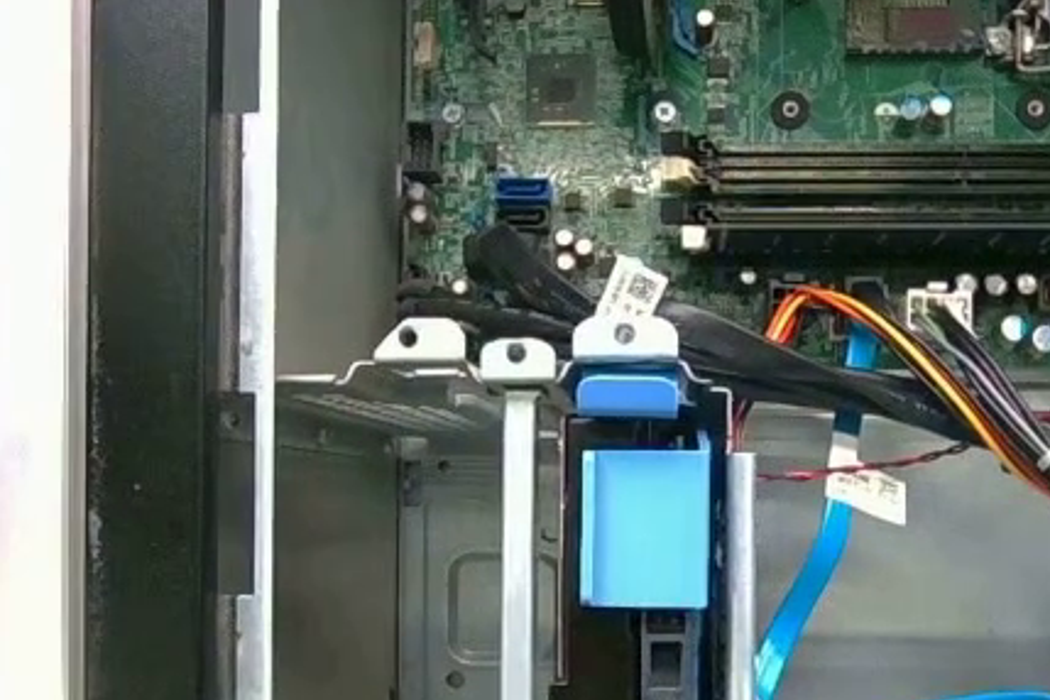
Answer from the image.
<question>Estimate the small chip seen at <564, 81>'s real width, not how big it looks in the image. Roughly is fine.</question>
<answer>Approx. 2 cm.</answer>
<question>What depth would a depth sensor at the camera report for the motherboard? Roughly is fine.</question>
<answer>Approx. 30 cm.</answer>
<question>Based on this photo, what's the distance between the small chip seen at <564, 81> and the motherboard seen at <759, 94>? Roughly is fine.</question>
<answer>Approx. 6 cm.</answer>
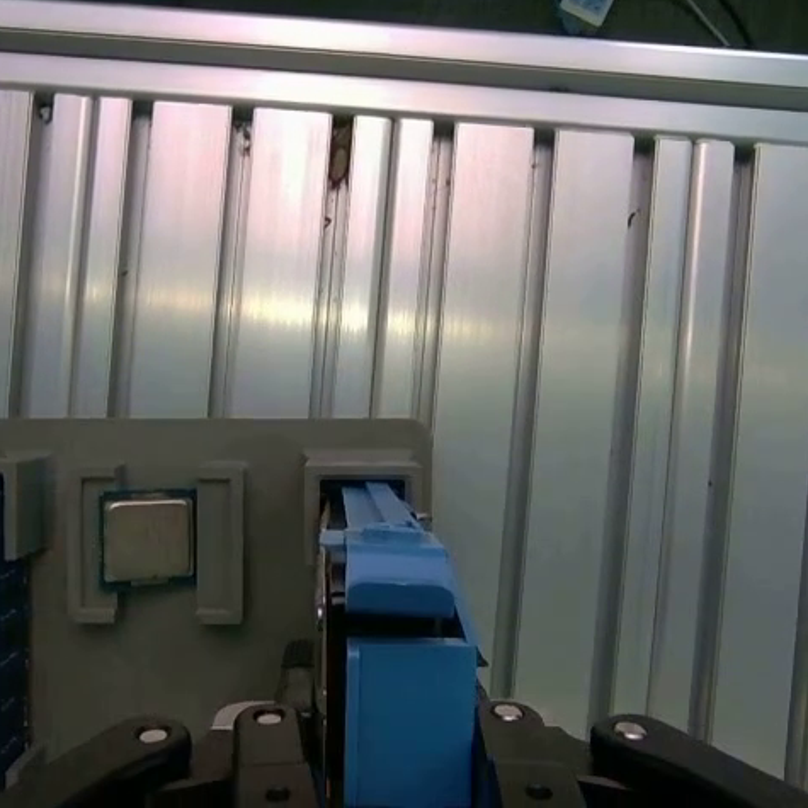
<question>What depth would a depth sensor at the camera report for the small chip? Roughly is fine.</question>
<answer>Approx. 25 cm.</answer>
